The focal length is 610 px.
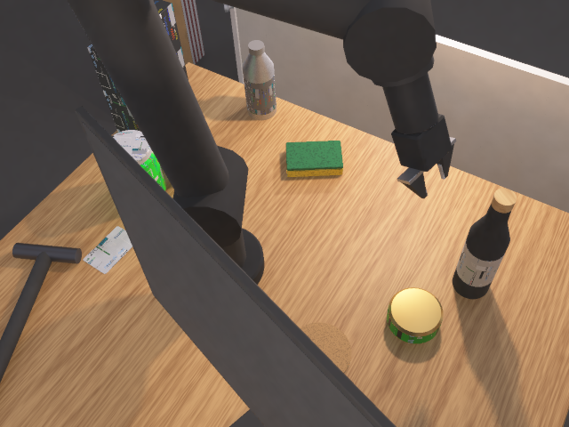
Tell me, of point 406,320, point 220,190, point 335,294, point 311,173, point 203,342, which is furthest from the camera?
point 311,173

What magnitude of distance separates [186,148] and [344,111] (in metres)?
0.831

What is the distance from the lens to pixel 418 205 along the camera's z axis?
43.56 inches

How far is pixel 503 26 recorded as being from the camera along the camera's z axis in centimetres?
262.8

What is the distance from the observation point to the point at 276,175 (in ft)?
3.813

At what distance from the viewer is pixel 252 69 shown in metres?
1.157

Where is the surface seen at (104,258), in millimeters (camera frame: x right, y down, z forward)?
(-309, 77, 1063)

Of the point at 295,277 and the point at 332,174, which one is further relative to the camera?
the point at 332,174

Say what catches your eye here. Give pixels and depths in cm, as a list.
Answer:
- hammer [17,322]: 97.0 cm
- can [414,315]: 93.7 cm
- card [109,250]: 107.3 cm
- sponge [314,158]: 115.1 cm

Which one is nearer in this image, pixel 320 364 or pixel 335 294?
pixel 320 364

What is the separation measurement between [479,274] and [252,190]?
1.443 feet

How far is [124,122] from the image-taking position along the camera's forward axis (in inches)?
47.08

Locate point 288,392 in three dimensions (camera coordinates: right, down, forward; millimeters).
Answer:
(4, 160, 546)

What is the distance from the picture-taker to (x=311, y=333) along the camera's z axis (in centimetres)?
96.0

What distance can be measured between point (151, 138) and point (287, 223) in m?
0.402

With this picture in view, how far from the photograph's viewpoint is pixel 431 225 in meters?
1.079

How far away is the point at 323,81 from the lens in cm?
148.7

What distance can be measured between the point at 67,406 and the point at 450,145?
66.4 centimetres
